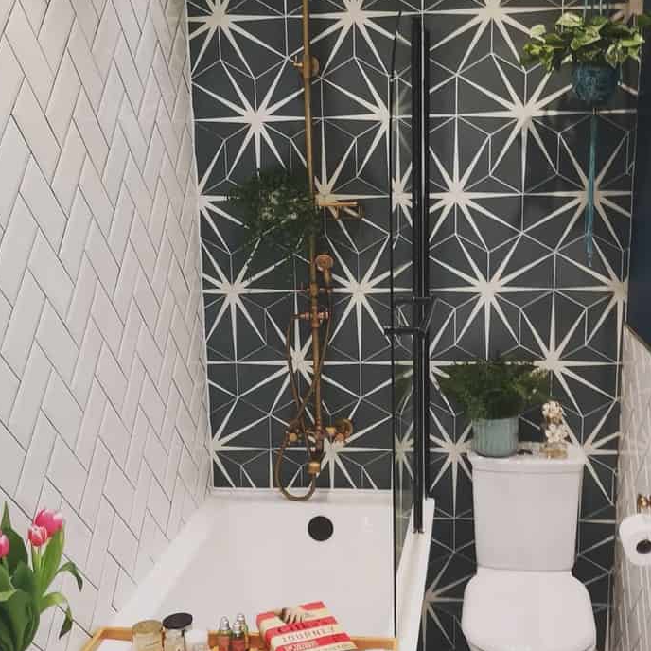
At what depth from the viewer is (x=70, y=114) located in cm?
230

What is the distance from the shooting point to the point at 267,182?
3.12 m

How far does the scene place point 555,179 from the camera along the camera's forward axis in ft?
10.3

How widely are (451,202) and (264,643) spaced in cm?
160

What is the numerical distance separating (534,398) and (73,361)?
160cm

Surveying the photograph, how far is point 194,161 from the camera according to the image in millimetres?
3292

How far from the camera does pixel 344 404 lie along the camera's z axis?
3.39 metres

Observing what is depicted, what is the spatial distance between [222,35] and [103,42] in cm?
80

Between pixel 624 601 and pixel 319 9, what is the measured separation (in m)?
2.28

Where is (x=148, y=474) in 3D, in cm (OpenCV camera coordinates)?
(-53, 45, 280)

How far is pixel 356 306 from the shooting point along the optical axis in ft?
10.9

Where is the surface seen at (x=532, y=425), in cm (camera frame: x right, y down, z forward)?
(75, 36, 330)

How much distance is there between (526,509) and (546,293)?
0.76m

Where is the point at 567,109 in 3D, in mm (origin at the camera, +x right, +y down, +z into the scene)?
(820, -734, 3092)

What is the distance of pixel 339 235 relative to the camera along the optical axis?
329cm

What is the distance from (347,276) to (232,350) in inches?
20.1

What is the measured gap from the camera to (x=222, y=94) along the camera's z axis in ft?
10.7

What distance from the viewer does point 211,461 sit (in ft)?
11.5

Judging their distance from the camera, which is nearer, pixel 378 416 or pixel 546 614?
pixel 546 614
